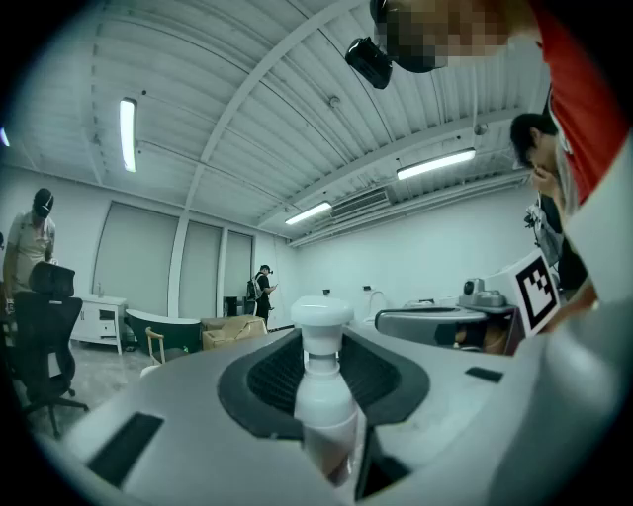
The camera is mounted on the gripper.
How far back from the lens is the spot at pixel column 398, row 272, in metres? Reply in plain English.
Close to 2.91m.
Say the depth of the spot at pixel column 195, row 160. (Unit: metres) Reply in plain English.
Its depth is about 1.45m.
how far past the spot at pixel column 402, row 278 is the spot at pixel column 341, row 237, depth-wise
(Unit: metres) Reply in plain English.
About 1.07m further away.
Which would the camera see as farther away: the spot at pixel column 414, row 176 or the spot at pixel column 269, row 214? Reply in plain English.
The farther one is the spot at pixel column 269, row 214.
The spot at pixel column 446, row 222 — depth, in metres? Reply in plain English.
I'd say 2.43m.
